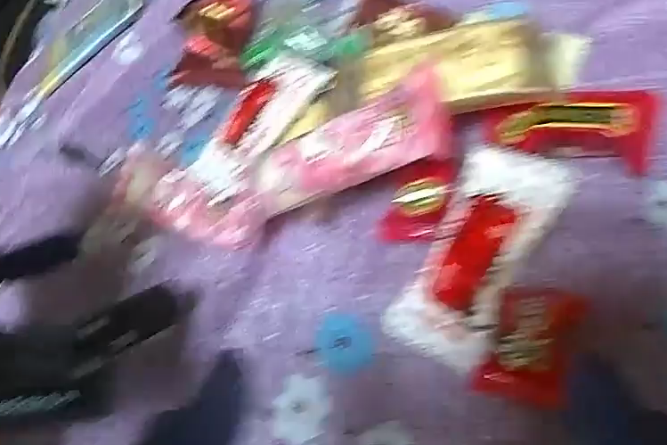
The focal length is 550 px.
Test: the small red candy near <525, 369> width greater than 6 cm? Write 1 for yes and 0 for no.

0

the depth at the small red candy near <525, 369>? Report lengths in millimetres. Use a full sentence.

The camera is separated from the small red candy near <525, 369> by 169 mm.

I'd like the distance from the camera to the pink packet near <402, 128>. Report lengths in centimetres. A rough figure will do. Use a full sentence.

The pink packet near <402, 128> appears at a camera distance of 19 cm.

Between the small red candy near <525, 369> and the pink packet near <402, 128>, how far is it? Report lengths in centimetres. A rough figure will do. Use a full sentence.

In the real scene, the pink packet near <402, 128> and the small red candy near <525, 369> are separated by 9 cm, point to point.

